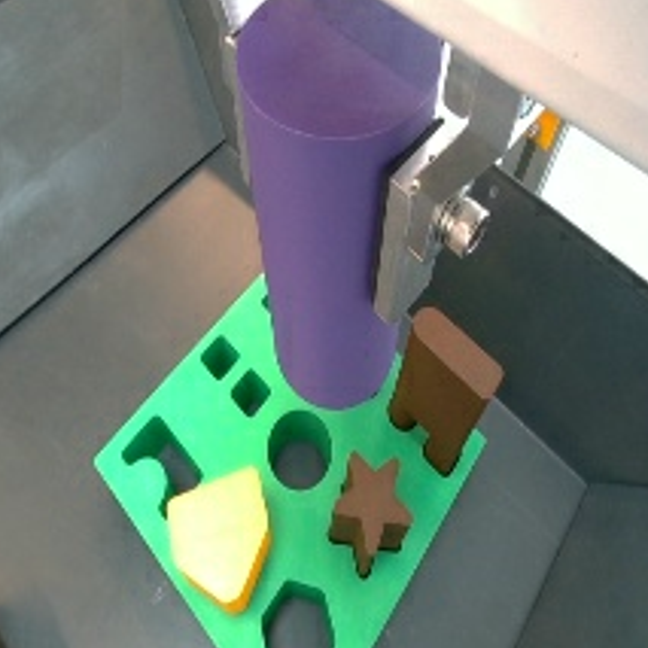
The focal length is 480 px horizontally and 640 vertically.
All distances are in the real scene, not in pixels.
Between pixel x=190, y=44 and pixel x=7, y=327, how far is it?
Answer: around 32.1 cm
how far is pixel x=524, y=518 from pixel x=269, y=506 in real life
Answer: around 22.8 cm
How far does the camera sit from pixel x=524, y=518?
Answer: around 42.5 cm
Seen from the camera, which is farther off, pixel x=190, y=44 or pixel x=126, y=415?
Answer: pixel x=190, y=44
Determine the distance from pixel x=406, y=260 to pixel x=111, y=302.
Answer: around 44.7 cm
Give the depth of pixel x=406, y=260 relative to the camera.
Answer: around 12.1 cm
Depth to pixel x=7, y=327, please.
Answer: around 47.5 cm
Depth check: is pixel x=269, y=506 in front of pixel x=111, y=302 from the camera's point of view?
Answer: yes
